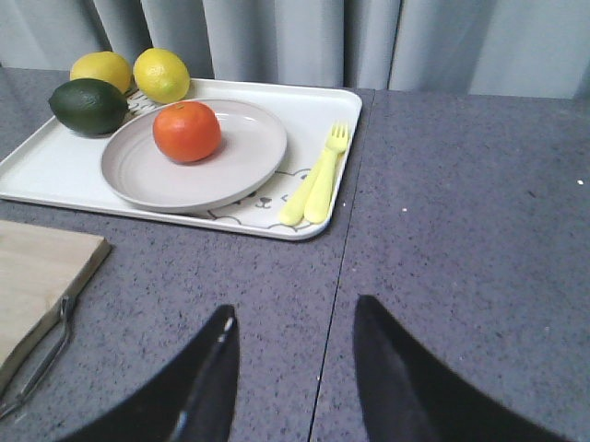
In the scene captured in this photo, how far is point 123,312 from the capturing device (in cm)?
36.5

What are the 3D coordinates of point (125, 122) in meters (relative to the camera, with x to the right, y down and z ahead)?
(-0.210, -0.110, 0.575)

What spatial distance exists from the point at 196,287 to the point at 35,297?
0.12 meters

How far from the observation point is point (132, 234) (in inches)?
17.01

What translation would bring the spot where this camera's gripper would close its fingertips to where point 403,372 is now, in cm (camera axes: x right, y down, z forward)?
(1.6, -0.4, -3.8)

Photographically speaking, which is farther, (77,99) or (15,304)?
(77,99)

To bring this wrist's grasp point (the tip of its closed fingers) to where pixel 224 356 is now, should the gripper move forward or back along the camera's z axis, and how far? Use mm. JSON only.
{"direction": "back", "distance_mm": 27}

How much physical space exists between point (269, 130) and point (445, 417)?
0.49m

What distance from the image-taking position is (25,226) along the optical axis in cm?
42.4

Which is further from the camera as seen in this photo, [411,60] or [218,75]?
[218,75]

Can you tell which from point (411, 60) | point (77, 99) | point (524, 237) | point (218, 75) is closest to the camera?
point (524, 237)

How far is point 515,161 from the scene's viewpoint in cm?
47.7

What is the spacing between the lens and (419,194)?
0.45 m

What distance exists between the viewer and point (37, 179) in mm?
499

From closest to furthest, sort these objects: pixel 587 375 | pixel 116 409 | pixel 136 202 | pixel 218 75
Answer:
pixel 116 409 → pixel 587 375 → pixel 136 202 → pixel 218 75

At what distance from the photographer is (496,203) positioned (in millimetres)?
434

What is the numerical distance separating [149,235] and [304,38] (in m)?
0.33

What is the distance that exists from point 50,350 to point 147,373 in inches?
2.99

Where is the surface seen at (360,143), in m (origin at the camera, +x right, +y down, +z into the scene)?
(0.078, -0.077, 0.518)

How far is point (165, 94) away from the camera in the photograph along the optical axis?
567 mm

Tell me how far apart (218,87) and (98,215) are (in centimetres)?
25.8

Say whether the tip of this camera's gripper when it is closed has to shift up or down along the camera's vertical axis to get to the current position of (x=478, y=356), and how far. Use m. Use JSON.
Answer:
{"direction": "down", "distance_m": 0.071}

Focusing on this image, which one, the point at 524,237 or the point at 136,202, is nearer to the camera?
the point at 524,237

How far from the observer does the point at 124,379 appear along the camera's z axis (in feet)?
1.06

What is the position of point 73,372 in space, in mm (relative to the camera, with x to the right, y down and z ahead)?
(-157, 117, 329)

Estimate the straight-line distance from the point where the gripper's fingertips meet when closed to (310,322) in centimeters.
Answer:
23.7

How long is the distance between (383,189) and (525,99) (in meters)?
0.25
